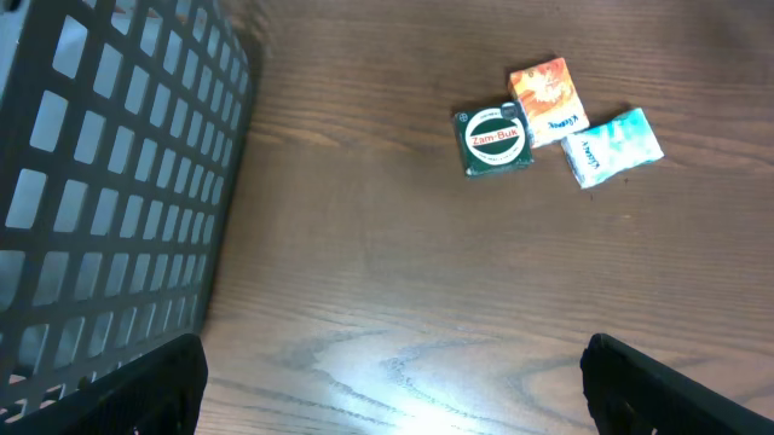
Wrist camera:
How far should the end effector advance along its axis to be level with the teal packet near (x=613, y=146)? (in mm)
277 millimetres
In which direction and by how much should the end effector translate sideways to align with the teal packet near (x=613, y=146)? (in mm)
203 millimetres to the right
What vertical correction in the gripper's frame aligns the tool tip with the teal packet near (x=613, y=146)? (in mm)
25 millimetres down
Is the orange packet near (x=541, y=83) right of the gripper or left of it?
Right
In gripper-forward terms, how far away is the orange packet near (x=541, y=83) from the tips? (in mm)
320 millimetres
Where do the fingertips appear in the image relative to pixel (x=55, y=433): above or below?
Above
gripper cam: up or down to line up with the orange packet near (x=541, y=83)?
Up
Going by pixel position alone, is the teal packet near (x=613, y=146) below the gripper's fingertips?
No
